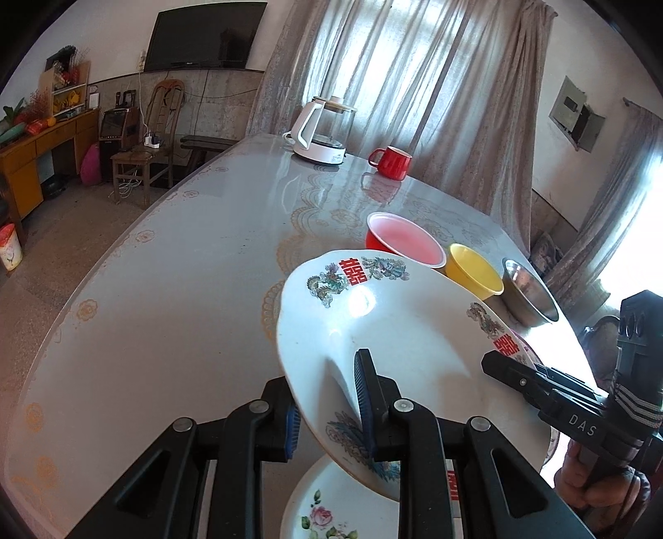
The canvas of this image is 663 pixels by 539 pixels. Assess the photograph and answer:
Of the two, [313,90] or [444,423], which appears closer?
[444,423]

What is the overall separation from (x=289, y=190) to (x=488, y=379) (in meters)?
0.408

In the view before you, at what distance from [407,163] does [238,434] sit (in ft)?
2.520

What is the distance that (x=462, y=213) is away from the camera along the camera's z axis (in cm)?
70.8

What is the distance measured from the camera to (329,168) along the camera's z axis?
0.579m

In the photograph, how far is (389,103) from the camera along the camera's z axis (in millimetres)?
1391

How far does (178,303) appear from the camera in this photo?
0.670ft

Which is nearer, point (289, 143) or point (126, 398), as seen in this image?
point (126, 398)

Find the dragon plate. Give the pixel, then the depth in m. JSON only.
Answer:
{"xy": [398, 332], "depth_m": 0.176}

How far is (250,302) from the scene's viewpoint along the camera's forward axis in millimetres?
232

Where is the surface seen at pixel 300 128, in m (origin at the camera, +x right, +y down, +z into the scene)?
(-0.065, -0.358, 0.483)

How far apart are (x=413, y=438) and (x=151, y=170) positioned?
2382 mm

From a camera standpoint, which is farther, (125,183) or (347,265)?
(125,183)

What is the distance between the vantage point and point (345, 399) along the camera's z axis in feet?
0.345

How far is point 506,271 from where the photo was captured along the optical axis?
1.236ft

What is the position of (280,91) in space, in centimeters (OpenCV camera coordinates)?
(-34.7, -139.1, 137.0)

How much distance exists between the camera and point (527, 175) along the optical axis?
4.606ft

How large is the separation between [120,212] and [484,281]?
2108 mm
